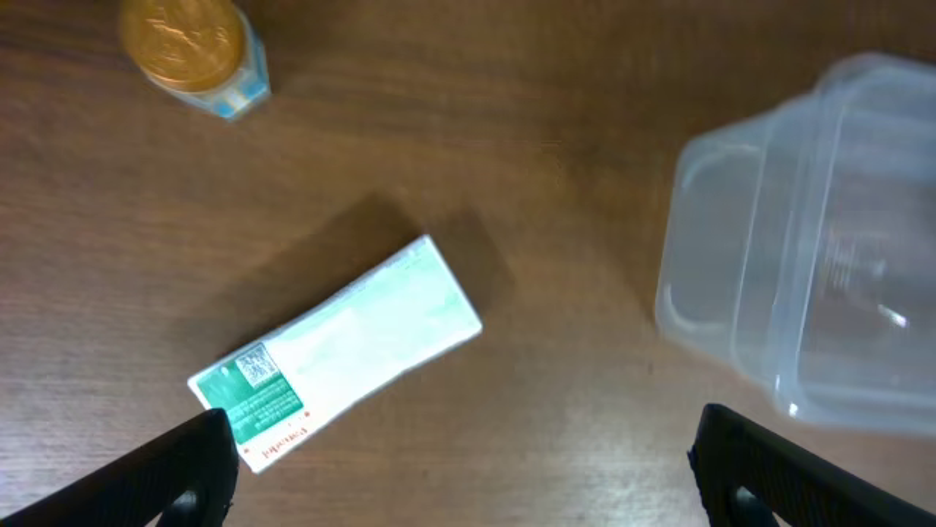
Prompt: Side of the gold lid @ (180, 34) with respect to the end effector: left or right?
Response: left

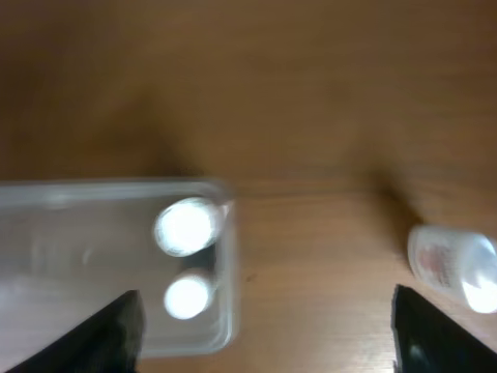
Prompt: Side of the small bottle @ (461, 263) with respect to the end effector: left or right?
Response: right

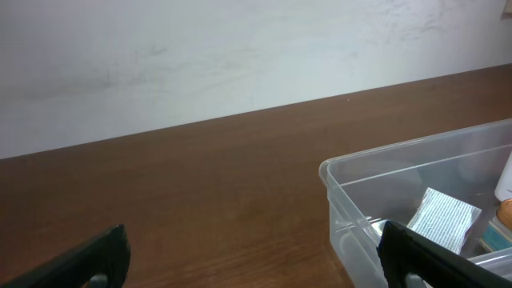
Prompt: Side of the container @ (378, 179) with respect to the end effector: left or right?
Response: right

